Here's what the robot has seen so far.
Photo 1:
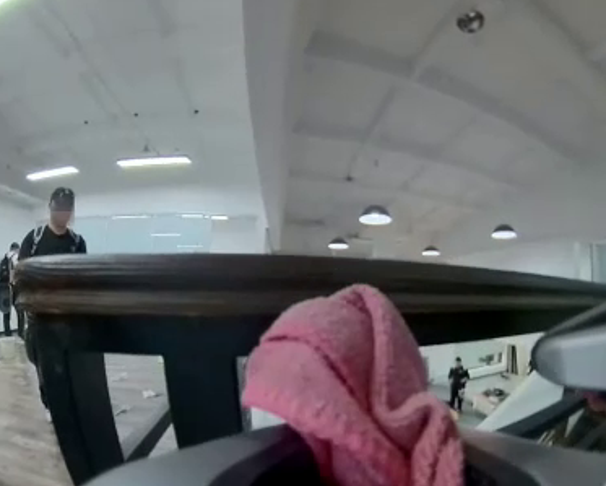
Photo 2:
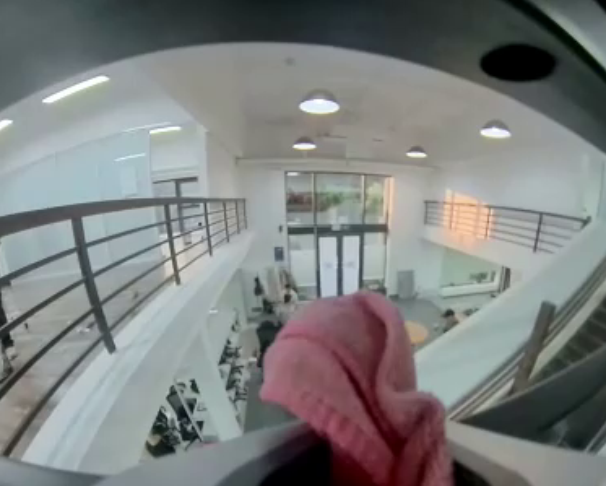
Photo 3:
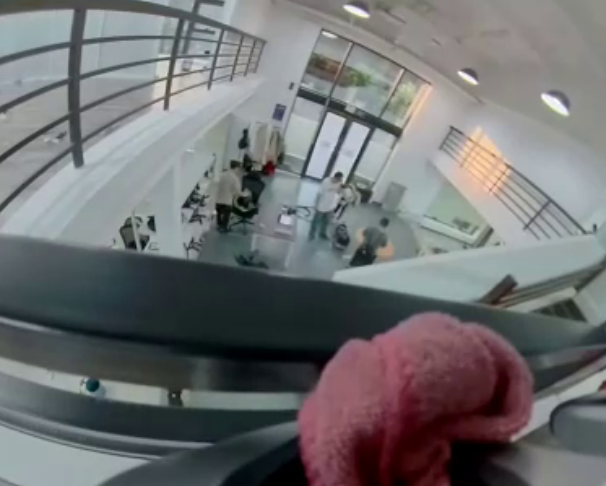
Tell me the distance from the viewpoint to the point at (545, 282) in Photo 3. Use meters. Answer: 2.35
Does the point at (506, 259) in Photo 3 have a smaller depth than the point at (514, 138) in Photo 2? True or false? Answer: true
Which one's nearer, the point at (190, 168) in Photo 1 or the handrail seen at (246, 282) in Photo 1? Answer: handrail seen at (246, 282) in Photo 1
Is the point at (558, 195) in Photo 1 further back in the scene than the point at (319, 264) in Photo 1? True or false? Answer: true
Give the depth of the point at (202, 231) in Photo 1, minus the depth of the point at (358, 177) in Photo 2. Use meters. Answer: -3.29
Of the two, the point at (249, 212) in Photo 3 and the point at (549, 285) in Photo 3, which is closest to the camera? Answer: point at (549, 285) in Photo 3
